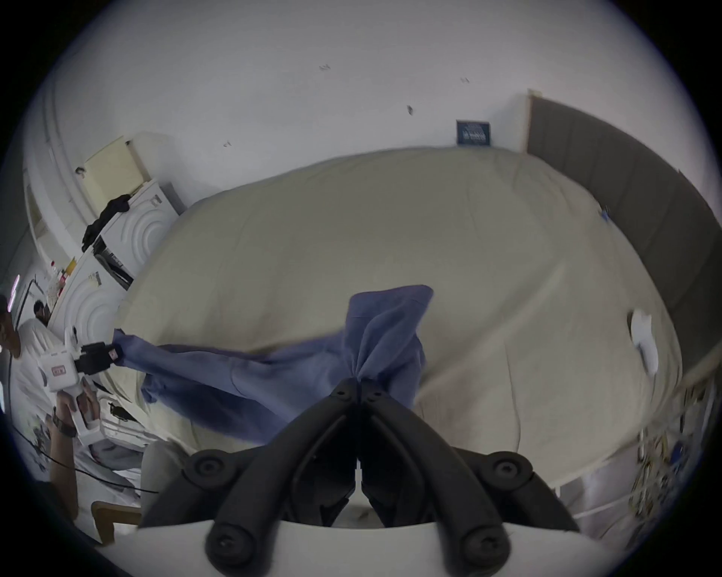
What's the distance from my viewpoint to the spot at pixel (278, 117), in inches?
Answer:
That's 31 in.
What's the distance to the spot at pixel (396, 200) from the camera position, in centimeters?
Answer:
The camera is 52 cm from the spot at pixel (396, 200).
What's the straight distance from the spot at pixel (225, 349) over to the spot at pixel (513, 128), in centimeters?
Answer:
Straight line: 142 cm.
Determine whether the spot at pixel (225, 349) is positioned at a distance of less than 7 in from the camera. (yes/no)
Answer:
No
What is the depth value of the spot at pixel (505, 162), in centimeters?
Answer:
It's 60 cm away.
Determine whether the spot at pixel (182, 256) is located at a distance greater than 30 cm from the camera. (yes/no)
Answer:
Yes
